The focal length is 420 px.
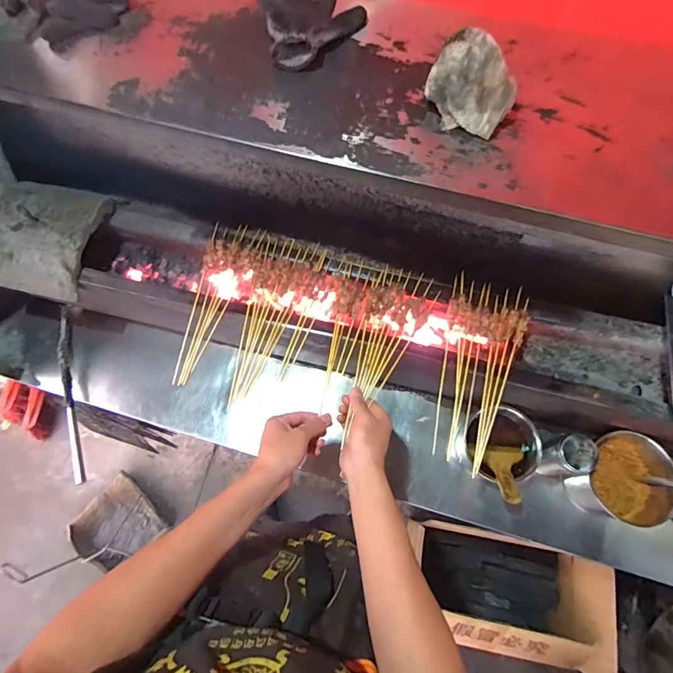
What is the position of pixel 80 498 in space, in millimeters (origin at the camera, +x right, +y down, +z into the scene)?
(-933, 591, 1521)

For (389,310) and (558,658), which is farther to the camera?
(558,658)

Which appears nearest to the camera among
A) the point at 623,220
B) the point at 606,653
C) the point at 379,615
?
the point at 379,615

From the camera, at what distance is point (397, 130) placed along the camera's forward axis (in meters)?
0.583

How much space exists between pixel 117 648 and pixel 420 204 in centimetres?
71.6

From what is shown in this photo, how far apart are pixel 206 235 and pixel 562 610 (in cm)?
138.8

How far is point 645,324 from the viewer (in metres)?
0.682

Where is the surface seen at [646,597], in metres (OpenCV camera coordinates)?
(0.954, 0.805, 1.283)

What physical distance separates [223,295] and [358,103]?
1.349 feet

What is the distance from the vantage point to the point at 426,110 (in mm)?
592

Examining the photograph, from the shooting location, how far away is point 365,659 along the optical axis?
44.9cm

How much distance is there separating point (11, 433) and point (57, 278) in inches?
45.93

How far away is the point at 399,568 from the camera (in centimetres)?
49.1

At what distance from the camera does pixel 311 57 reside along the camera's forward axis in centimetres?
59.4

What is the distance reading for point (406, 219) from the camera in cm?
78.7

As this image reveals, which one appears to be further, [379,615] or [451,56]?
[451,56]

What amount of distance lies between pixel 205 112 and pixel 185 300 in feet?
1.001

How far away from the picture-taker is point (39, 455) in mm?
1516

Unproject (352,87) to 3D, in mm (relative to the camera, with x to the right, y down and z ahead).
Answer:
(23, -360, 604)

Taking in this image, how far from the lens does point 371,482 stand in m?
0.546

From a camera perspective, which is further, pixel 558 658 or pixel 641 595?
pixel 641 595

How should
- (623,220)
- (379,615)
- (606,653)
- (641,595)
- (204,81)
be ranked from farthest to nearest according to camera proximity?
(641,595)
(606,653)
(204,81)
(623,220)
(379,615)

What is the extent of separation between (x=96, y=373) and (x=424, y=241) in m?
0.736
